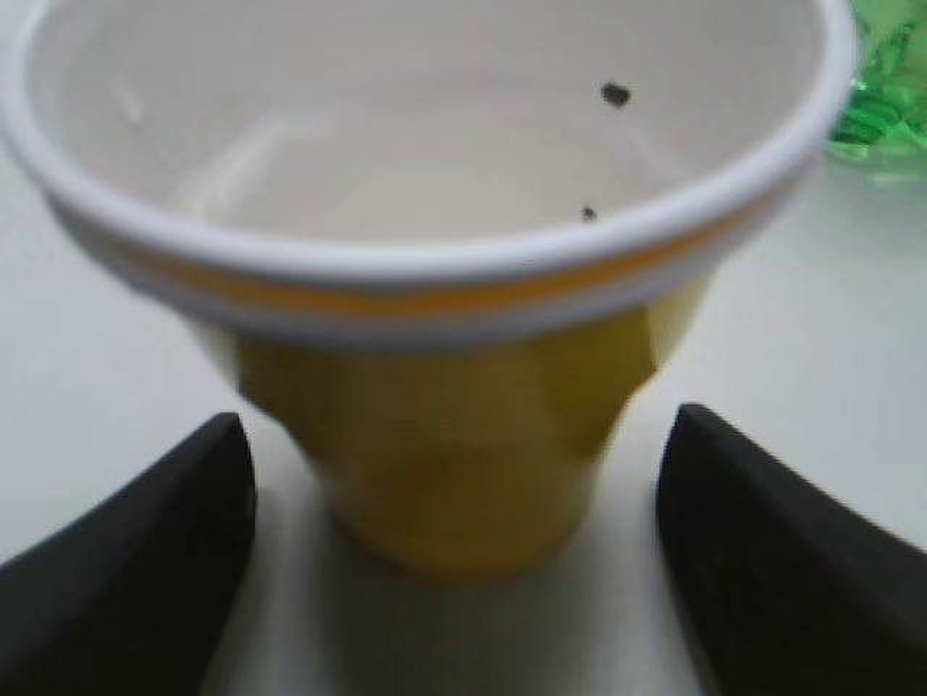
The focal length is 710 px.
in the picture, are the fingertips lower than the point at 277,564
No
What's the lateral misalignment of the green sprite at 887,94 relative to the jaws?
Right: 10.6 centimetres
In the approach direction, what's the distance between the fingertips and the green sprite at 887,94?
8.0 centimetres
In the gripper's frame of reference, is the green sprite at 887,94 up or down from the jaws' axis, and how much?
Up: 5.1 centimetres
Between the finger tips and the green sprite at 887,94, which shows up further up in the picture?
The green sprite at 887,94
